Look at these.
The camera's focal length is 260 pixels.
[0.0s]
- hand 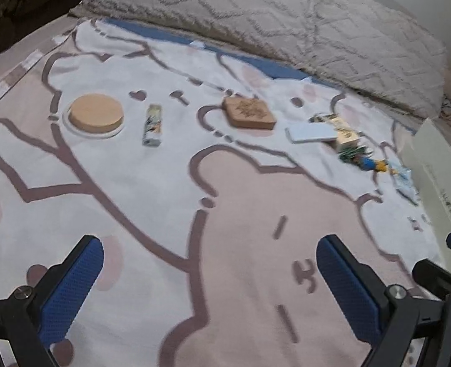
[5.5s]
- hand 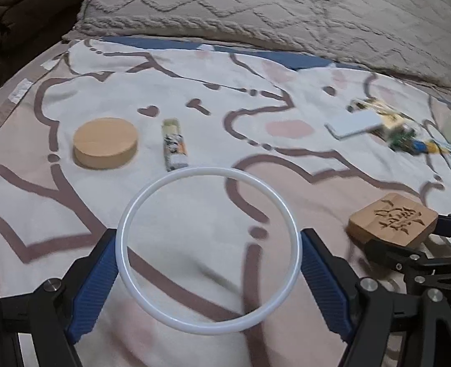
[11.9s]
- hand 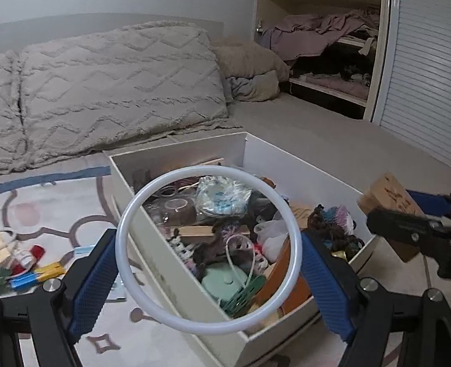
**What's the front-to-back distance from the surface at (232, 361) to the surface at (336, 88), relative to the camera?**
Roughly 97 centimeters

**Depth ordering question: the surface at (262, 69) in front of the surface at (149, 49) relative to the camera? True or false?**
False

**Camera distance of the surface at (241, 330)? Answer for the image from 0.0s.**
Roughly 18 centimeters

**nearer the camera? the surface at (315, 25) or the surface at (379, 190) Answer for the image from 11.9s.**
The surface at (379, 190)

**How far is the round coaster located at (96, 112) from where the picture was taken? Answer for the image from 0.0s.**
Roughly 27 centimeters

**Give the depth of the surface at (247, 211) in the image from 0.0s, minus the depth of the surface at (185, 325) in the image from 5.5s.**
18 centimeters

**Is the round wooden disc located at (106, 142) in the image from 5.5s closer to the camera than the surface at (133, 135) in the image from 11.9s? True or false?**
True

